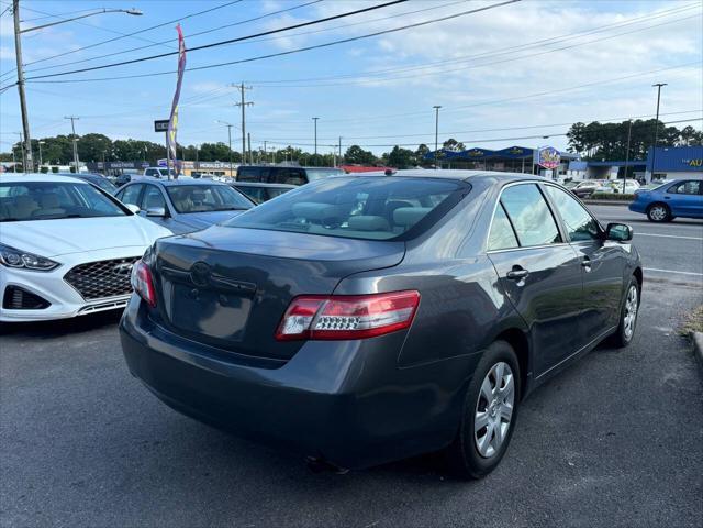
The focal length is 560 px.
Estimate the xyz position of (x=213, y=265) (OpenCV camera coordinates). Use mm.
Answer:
(-635, 8, 2564)

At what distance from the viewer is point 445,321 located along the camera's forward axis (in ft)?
8.11

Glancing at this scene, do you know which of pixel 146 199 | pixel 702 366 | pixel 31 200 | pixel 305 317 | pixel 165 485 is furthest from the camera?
pixel 146 199

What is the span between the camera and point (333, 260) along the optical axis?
7.82ft

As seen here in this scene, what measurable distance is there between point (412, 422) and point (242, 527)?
901mm

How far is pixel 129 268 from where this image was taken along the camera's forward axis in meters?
5.46

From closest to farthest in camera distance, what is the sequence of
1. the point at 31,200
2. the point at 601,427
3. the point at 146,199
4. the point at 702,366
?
the point at 601,427
the point at 702,366
the point at 31,200
the point at 146,199

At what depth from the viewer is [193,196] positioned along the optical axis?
9.12 m

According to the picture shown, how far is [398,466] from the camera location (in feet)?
9.86

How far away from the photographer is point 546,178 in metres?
3.92

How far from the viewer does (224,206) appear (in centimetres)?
927

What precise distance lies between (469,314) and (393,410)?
601mm

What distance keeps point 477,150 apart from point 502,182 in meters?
57.3

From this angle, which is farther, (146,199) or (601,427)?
(146,199)

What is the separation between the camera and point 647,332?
5684mm

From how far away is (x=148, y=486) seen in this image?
2.81 metres

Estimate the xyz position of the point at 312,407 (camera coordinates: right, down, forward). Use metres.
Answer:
(-0.15, 0.57, 2.20)

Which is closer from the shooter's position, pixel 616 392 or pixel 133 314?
pixel 133 314

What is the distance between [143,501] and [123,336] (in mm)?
872

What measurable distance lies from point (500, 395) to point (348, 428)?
1.08m

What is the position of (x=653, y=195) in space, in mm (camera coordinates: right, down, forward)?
(10251, -2334, 18938)

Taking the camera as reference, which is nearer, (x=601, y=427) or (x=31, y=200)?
(x=601, y=427)

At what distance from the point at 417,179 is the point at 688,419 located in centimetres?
237
